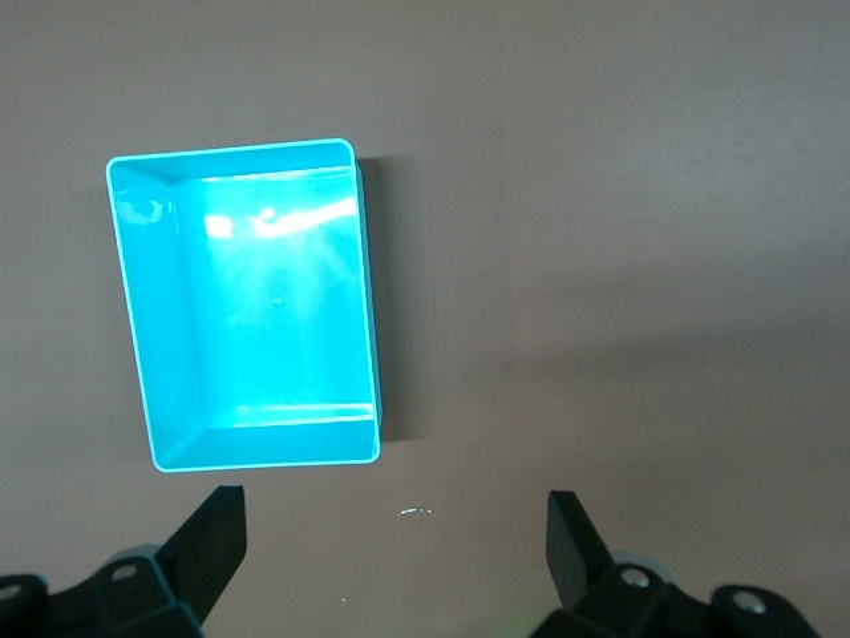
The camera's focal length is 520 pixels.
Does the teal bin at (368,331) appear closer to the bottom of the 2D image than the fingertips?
No.
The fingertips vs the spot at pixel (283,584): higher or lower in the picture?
The fingertips are higher in the picture.
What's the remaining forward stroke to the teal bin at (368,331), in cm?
Around 37.2 centimeters to go.
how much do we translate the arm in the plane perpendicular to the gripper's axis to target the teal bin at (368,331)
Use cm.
Shift it 5.3 centimeters to the left and 2.3 centimeters up.
